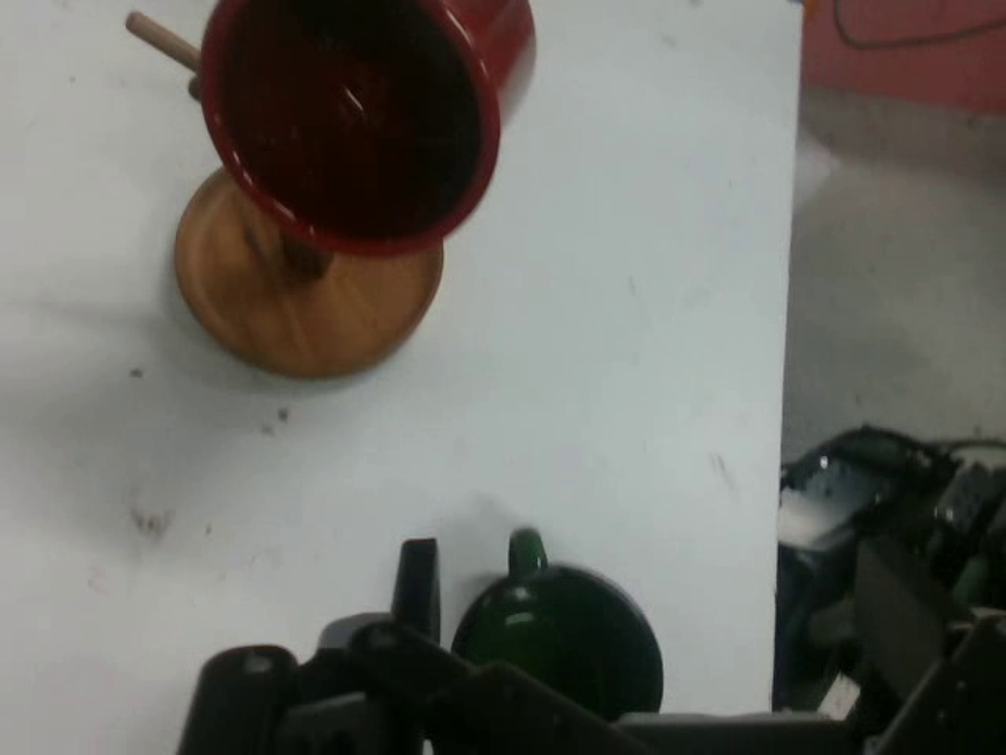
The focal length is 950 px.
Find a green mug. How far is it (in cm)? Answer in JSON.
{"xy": [563, 633], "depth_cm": 47.5}
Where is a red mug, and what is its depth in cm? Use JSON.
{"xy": [352, 118], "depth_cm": 36.7}
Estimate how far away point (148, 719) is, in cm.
45.1
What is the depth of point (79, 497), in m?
0.486
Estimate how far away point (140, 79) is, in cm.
58.5
